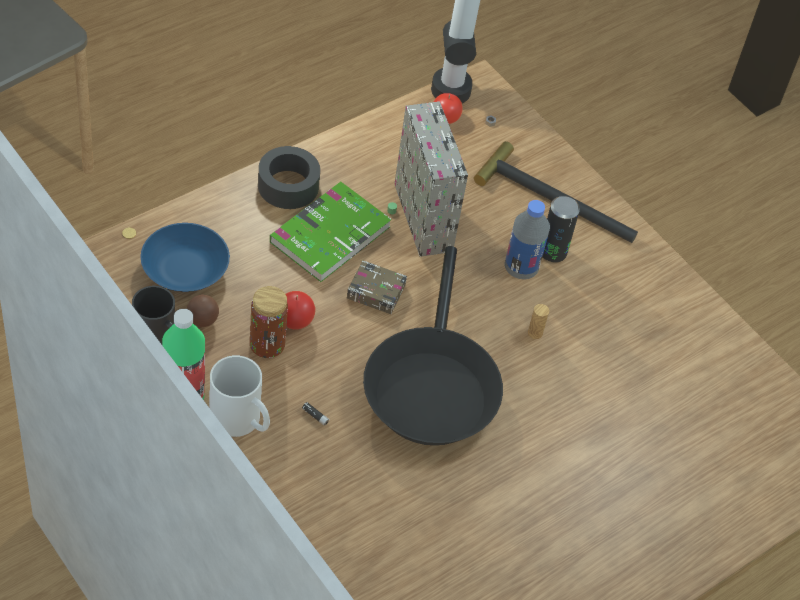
Question: The mug at (237, 384) is how far from the camera? No need to be exact.
Answer: 277 centimeters.

Question: Please give distance of the spot at pixel (73, 156) from the box at (430, 178). No need to be exact.
Answer: 162 centimeters.

Question: Which object lies further away from the lens, the box at (430, 178) or the spot at pixel (73, 156)?
Answer: The spot at pixel (73, 156).

Question: I want to know how far the spot at pixel (357, 595) is from the camera. No need to be exact.
Answer: 259 centimeters.

Question: Which would the camera see as farther away: the bowl at (185, 257) or the spot at pixel (196, 541)?
Answer: The bowl at (185, 257).

